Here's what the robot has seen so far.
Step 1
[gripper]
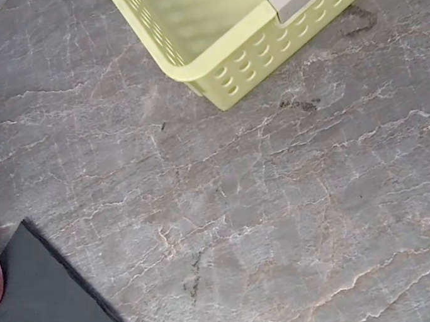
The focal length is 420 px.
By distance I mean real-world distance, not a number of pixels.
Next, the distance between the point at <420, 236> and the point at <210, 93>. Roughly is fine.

~6 inches

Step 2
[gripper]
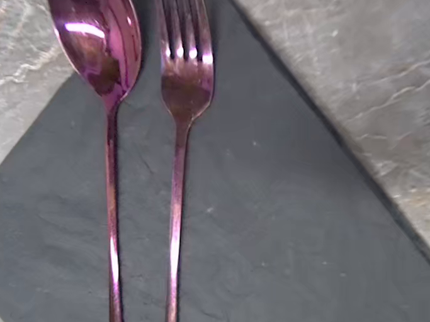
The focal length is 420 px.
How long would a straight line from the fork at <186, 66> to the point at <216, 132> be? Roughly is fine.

~1 inch

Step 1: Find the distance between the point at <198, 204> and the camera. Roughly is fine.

~12 inches

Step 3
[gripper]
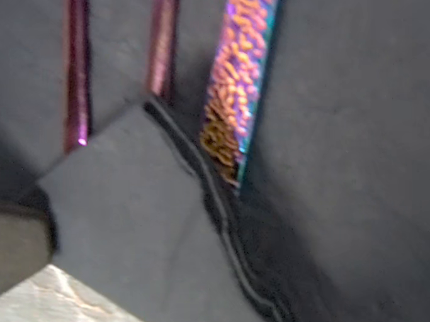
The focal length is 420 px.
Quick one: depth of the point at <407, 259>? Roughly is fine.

~4 inches

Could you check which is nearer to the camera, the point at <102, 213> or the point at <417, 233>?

the point at <417, 233>

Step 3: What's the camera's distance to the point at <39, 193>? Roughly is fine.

~5 inches

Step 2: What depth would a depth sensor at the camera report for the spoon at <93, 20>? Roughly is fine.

~7 inches

